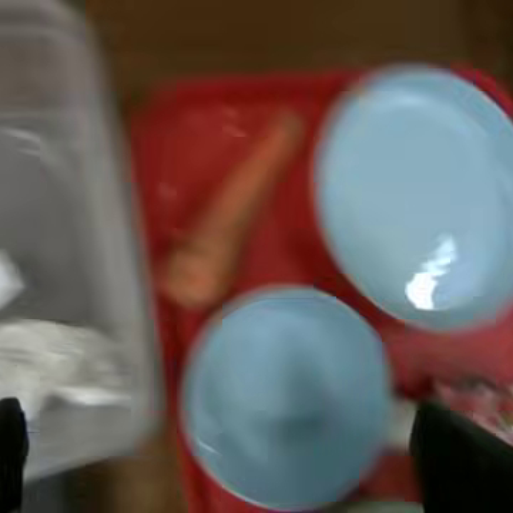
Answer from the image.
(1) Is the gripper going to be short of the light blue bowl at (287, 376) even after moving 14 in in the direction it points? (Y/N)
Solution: N
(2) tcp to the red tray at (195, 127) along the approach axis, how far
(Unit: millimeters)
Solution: 235 mm
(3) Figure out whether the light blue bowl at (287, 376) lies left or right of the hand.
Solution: Right
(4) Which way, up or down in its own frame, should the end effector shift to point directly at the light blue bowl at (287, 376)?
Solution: Down
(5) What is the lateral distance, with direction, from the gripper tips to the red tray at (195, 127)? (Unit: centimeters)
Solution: 1.7 cm to the left
